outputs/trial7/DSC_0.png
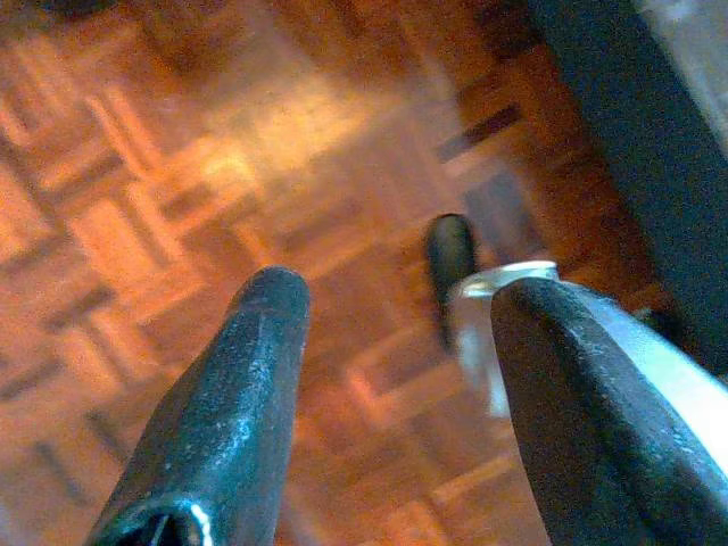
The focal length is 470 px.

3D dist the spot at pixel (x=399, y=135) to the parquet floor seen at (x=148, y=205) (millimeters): 365
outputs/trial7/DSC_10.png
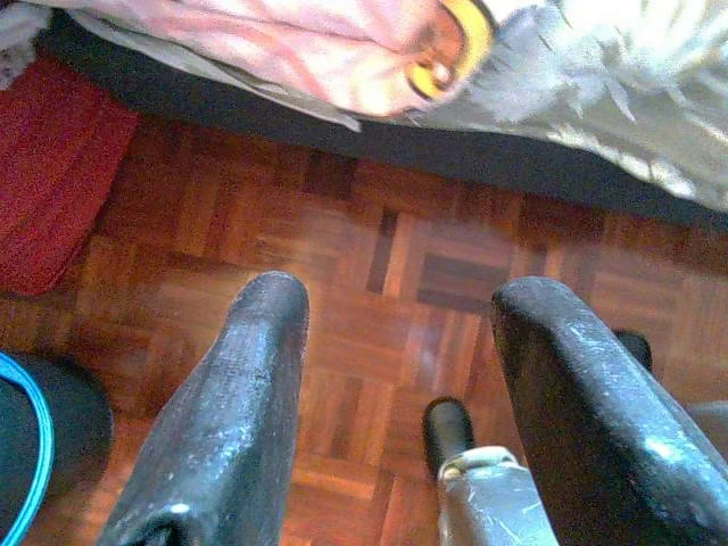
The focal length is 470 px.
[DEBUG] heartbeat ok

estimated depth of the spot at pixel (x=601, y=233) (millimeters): 672
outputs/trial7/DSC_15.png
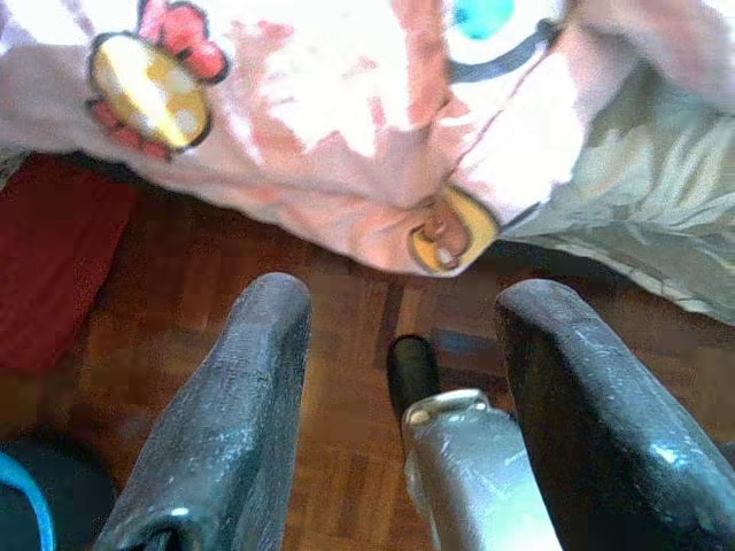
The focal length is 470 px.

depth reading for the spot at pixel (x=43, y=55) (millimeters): 262
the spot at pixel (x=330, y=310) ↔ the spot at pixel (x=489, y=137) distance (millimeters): 485
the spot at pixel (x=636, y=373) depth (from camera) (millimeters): 64
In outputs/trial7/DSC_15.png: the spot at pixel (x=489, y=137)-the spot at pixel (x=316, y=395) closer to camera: spot at pixel (x=489, y=137)
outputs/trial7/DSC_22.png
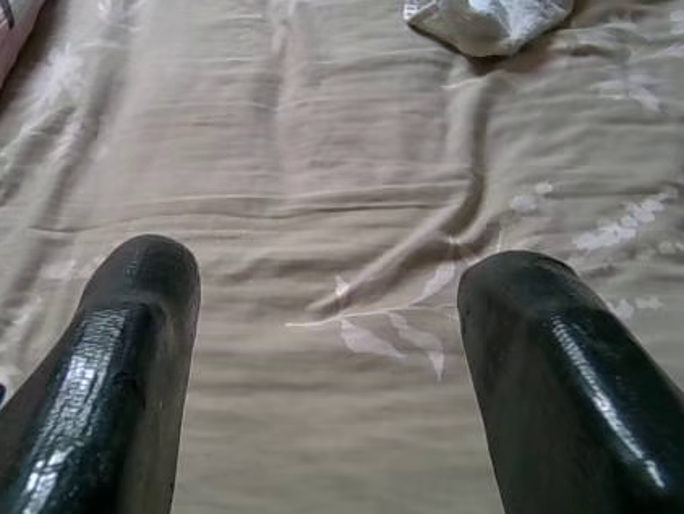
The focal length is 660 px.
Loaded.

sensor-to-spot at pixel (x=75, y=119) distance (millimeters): 538
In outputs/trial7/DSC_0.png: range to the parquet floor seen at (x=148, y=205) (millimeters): 645
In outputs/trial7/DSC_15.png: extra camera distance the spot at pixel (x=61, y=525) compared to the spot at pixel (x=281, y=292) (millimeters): 428
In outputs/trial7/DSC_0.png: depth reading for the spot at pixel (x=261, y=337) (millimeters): 70
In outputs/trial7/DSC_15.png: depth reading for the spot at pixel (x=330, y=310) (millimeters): 677
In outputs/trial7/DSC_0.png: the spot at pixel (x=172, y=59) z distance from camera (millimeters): 619
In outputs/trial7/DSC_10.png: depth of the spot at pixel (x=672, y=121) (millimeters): 357
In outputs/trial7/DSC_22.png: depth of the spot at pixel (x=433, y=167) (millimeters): 481
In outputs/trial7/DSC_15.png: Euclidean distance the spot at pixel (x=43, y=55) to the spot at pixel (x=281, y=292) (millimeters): 272
